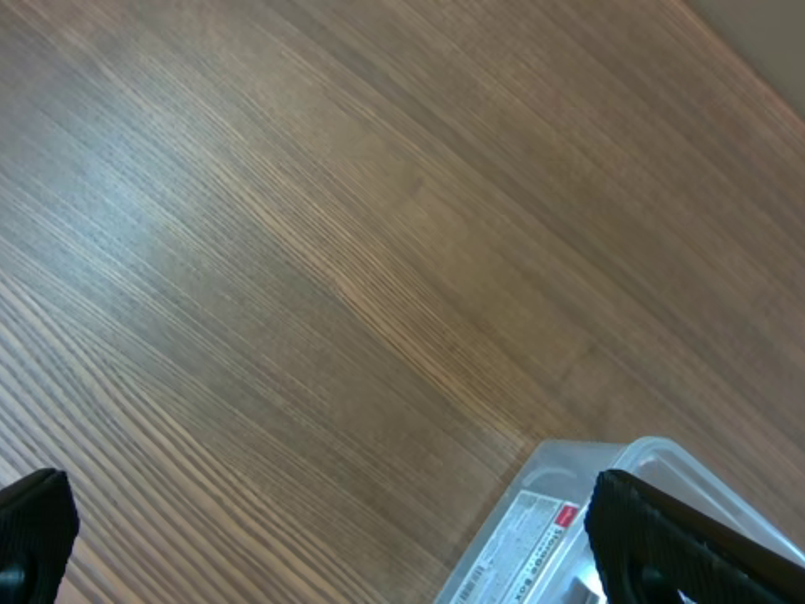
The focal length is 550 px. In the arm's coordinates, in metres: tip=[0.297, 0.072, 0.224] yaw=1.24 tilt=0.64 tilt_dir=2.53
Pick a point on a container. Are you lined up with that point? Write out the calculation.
Container: pixel (527, 562)
Spot straight below the gripper: (253, 419)
Offset right in the image ≈ 0.133 m
Offset up in the image ≈ -0.067 m
Image right, in the arm's axes = (cos(yaw), sin(yaw)) = (cos(1.24), sin(1.24)) = (0.325, 0.946)
Image up, in the arm's axes = (-sin(yaw), cos(yaw)) = (-0.946, 0.325)
Move = offset right × image right + offset up × image up = 0.133 × (0.325, 0.946) + (-0.067) × (-0.946, 0.325) = (0.107, 0.104) m
New position = tip + move = (0.297, 0.072) + (0.107, 0.104) = (0.404, 0.176) m
Distance to move = √(0.107² + 0.104²) = 0.149 m
Lined up (within 0.02 m)? 0.149 ≥ 0.02, so no
